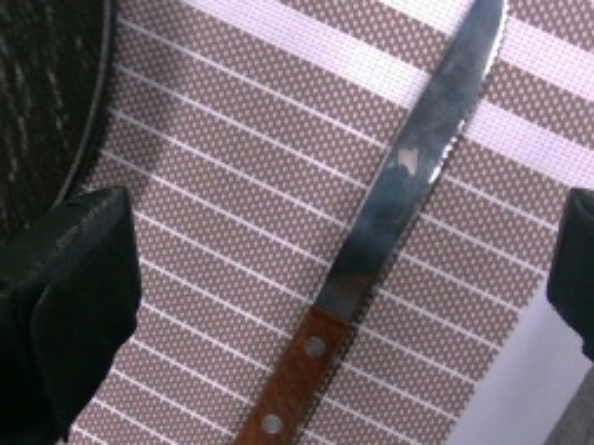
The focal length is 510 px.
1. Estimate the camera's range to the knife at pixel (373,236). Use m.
~0.148 m
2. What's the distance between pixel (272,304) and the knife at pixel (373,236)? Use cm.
~3.8 cm
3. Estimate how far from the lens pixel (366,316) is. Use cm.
~15.5 cm
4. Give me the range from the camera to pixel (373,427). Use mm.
~159 mm
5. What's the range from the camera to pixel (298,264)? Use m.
~0.156 m
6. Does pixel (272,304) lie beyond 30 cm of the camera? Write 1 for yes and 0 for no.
0
